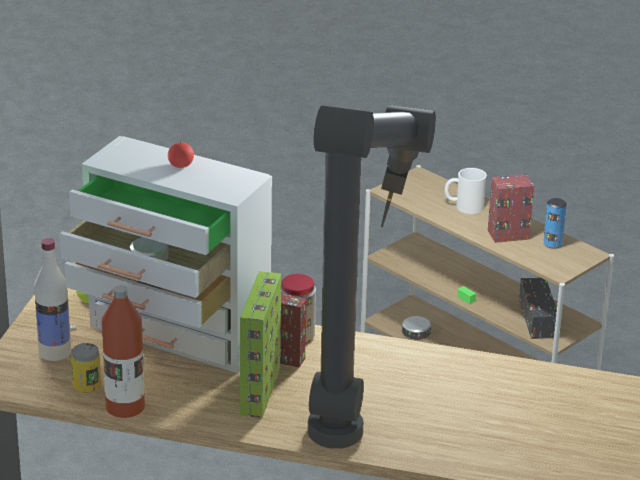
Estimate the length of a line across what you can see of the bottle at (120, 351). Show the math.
Real size ≈ 8.5 cm
Edges: (103, 352), (142, 350)
Apparent size = √((142 − 103)² + (352 − 350)²) = 39 px
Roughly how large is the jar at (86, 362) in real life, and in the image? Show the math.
Real size ≈ 11.1 cm
Edges: (86, 343), (86, 392)
Apparent size = 392 − 343 = 49 px
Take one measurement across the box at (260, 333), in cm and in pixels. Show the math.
Real size ≈ 32.6 cm
Edges: (260, 271), (260, 417)
Apparent size = 417 − 271 = 146 px
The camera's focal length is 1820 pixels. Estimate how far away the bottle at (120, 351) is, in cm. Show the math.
Depth = focal length × real size / apparent size = 1820 × 8.5 / 39 = 396.7 cm
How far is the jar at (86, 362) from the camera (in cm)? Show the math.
Depth = focal length × real size / apparent size = 1820 × 11.1 / 49 = 412.3 cm
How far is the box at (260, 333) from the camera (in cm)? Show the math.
Depth = focal length × real size / apparent size = 1820 × 32.6 / 146 = 406.4 cm
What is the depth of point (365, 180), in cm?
673.5
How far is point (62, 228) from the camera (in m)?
6.384
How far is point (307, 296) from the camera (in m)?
4.250
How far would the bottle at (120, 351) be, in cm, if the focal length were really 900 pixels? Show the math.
Depth = focal length × real size / apparent size = 900 × 8.5 / 39 = 196.2 cm
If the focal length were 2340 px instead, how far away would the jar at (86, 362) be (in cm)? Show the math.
Depth = focal length × real size / apparent size = 2340 × 11.1 / 49 = 530.1 cm
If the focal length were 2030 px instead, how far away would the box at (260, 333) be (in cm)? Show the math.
Depth = focal length × real size / apparent size = 2030 × 32.6 / 146 = 453.3 cm
